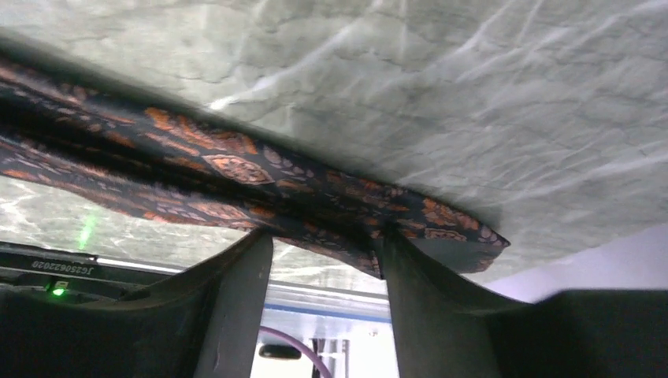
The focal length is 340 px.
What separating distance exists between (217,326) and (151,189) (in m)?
0.056

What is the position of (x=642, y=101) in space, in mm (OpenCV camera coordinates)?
(70, -20, 78)

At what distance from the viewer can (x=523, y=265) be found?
182mm

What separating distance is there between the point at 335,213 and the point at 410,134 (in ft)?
0.150

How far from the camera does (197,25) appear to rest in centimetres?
6.8

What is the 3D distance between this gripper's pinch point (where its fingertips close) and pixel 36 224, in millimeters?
151

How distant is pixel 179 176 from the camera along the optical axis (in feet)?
0.365

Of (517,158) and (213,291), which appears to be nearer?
(213,291)

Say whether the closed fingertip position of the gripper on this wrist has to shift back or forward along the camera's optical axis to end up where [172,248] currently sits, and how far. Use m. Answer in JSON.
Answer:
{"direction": "forward", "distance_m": 0.044}

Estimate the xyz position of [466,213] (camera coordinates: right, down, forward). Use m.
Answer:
(0.049, 0.010, 0.131)

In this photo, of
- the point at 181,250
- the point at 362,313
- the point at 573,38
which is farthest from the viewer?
the point at 362,313

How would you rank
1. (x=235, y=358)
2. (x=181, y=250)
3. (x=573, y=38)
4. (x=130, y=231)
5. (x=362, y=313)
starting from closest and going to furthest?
(x=573, y=38), (x=235, y=358), (x=130, y=231), (x=181, y=250), (x=362, y=313)

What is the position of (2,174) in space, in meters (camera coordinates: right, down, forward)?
(-0.110, -0.004, 0.110)

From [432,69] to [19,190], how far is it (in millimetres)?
168

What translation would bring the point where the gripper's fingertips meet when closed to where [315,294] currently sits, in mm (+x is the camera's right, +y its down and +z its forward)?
(-14, 65, 118)

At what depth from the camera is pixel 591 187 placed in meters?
0.111

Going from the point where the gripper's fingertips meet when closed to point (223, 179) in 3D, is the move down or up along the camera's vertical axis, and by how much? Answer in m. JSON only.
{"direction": "up", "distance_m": 0.021}

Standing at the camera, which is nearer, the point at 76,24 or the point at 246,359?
the point at 76,24

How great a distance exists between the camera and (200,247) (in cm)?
18.8

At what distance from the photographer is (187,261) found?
21.2 cm

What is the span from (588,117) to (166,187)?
12.1 cm

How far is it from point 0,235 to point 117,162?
155 millimetres

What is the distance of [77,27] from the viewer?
70mm

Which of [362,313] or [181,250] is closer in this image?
[181,250]

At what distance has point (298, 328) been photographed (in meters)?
0.405

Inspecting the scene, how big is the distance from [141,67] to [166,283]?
0.051 meters

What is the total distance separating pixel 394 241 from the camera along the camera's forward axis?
119 mm
